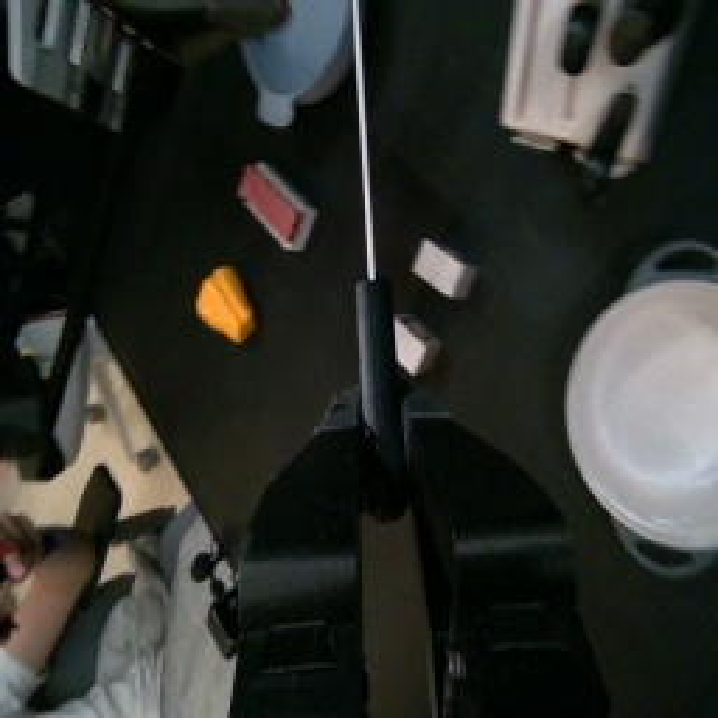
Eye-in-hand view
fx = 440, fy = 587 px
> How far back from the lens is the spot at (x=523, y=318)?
About 346 mm.
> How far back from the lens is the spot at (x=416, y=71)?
About 388 mm.
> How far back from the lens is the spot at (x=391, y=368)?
About 122 mm.
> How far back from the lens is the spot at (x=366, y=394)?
About 121 mm.
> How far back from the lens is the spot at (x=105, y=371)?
About 1658 mm.
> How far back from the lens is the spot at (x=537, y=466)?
About 344 mm.
